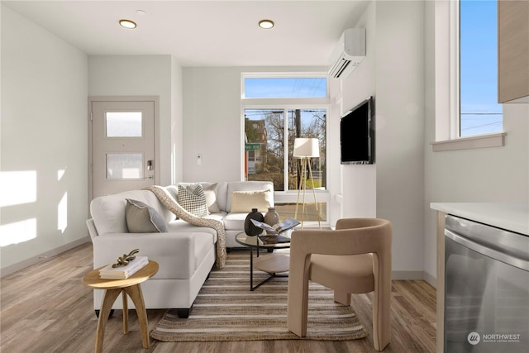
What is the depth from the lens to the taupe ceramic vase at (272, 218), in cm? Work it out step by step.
Edges: (271, 207), (271, 226)
True size across the view ≈ 18.9 cm
Size in the image = 226 - 207 = 19 px
Focal length ≈ 300 px
Depth = focal length · true size / size in the image = 300 · 18.9 / 19 = 298.4 cm
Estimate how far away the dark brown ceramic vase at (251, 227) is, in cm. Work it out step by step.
Edges: (253, 208), (253, 236)
True size across the view ≈ 27.6 cm
Size in the image = 236 - 208 = 28 px
Depth = focal length · true size / size in the image = 300 · 27.6 / 28 = 295.7 cm
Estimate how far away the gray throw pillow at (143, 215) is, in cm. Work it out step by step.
Edges: (125, 219), (164, 219)
True size across the view ≈ 30.0 cm
Size in the image = 164 - 125 = 39 px
Depth = focal length · true size / size in the image = 300 · 30.0 / 39 = 230.8 cm
